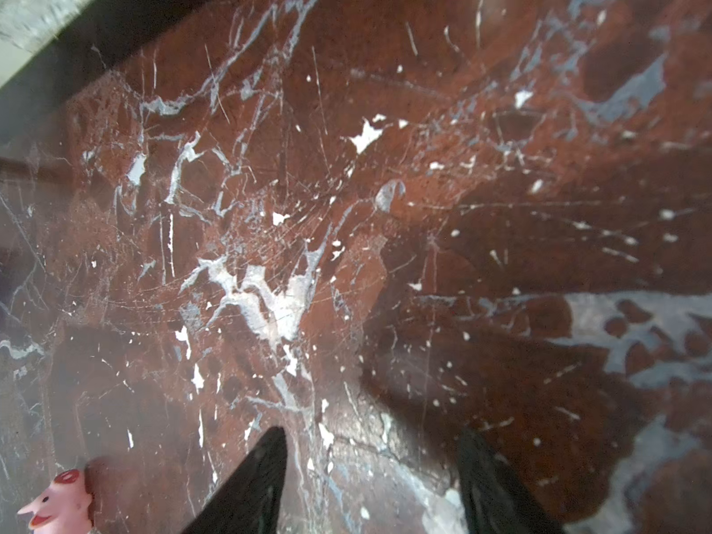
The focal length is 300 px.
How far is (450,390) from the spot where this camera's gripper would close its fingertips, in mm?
31

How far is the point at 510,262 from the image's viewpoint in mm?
89

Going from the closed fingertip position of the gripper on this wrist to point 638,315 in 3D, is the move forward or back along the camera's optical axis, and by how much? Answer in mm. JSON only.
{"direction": "back", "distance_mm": 20}

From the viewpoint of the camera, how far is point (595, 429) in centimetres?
7.9

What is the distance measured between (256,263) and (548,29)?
5.15 inches

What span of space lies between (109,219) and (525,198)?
243 mm

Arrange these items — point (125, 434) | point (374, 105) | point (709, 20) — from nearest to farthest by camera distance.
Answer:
point (709, 20), point (374, 105), point (125, 434)

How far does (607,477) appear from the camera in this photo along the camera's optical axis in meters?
0.08

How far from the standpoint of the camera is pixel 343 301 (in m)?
0.12

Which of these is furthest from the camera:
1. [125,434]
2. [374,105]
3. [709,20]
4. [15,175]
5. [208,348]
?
[15,175]

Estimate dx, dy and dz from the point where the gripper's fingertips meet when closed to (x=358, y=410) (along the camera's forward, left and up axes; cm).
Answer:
(2.1, 0.1, 0.0)

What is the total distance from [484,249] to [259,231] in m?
0.10

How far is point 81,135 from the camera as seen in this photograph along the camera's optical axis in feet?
0.73

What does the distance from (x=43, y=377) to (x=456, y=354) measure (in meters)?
0.35

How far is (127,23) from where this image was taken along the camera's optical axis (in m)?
0.19

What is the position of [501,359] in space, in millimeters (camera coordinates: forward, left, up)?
(90, -44, -27)

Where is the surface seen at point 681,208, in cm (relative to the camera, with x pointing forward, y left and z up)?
(7.0, -7.9, 1.3)

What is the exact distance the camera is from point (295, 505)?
0.13 metres

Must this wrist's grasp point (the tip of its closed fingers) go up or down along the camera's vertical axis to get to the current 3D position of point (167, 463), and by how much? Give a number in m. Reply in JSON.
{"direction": "down", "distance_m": 0.054}

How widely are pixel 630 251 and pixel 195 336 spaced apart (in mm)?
183

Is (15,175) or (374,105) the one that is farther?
(15,175)

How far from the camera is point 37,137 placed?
26.4 centimetres

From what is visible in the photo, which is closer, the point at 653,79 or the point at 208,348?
the point at 653,79

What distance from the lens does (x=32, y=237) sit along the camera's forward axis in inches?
10.73

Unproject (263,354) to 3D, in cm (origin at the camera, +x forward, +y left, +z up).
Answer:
(13.9, 4.2, -3.7)

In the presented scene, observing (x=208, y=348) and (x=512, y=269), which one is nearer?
(x=512, y=269)

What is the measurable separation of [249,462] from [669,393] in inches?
4.21
